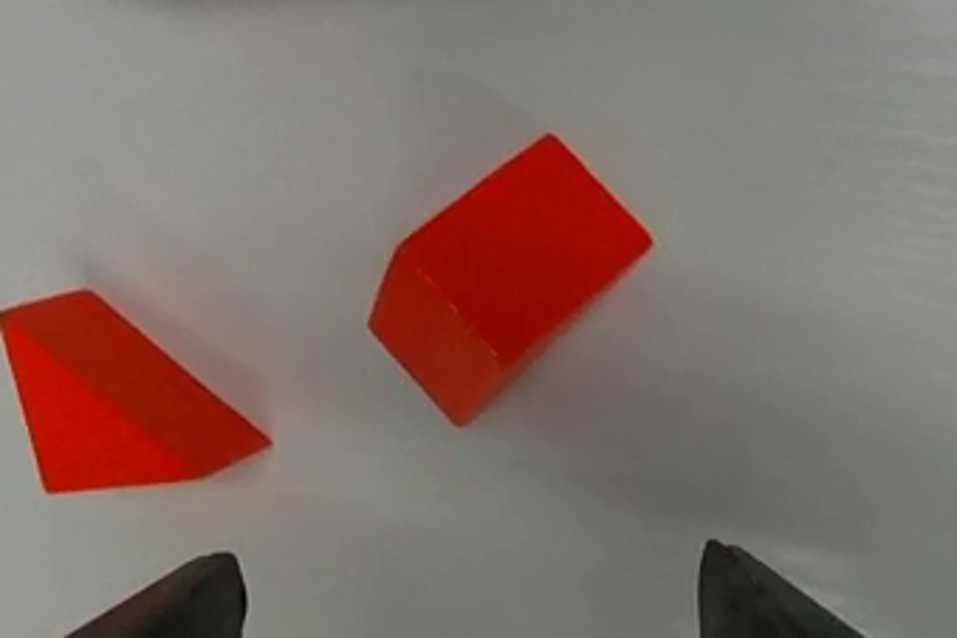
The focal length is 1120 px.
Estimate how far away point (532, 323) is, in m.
0.167
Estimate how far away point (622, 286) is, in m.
0.184
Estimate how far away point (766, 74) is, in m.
0.168
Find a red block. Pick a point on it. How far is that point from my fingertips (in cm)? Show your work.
Where the fingertips would meet: at (468, 579), depth ≈ 14.9 cm
Red block: at (492, 278), depth ≈ 16.8 cm
Ahead = object depth - fingertip depth = 16.8 - 14.9 = 1.9 cm
Right of the fingertips ≈ 0.3 cm
Down from the fingertips ≈ -4.3 cm
Straight-line distance = sqrt(ahead^2 + right^2 + down^2) = sqrt(1.9^2 + 0.3^2 + (-4.3)^2) = 4.7 cm
